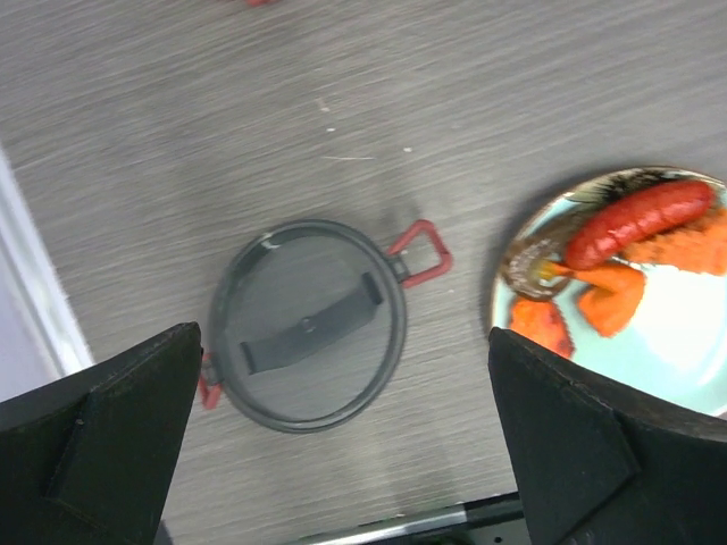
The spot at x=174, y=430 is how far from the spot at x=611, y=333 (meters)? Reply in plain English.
~0.310 m

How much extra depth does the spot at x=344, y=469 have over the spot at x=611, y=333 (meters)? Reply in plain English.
It's 0.064 m deeper.

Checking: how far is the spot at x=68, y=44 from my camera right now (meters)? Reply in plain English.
The camera is 0.345 m from the spot at x=68, y=44.

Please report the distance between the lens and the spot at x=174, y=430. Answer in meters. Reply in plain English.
0.125 m or so.

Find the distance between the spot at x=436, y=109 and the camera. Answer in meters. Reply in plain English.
Around 0.341 m.

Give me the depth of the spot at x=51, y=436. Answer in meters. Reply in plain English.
Maybe 0.074 m.

